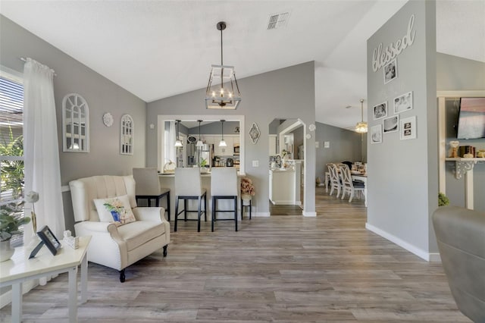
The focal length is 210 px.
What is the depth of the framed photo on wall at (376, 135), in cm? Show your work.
Endpoints: (375, 125), (377, 143)
True span ≈ 29.9 cm
Apparent span = sqrt((377 - 375)^2 + (143 - 125)^2) = 18 px
Depth = focal length * true span / apparent span = 210 * 29.9 / 18 = 348.8 cm
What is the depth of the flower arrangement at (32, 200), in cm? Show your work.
Endpoints: (36, 191), (34, 232)
True span ≈ 30.9 cm
Apparent span = sqrt((36 - 34)^2 + (232 - 191)^2) = 41 px
Depth = focal length * true span / apparent span = 210 * 30.9 / 41 = 158.3 cm
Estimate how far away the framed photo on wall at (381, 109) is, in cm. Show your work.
Endpoints: (380, 103), (380, 118)
True span ≈ 24.1 cm
Apparent span = 118 - 103 = 15 px
Depth = focal length * true span / apparent span = 210 * 24.1 / 15 = 337.4 cm
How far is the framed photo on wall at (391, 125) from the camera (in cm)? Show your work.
Endpoints: (390, 116), (390, 132)
True span ≈ 23.2 cm
Apparent span = 132 - 116 = 16 px
Depth = focal length * true span / apparent span = 210 * 23.2 / 16 = 304.5 cm
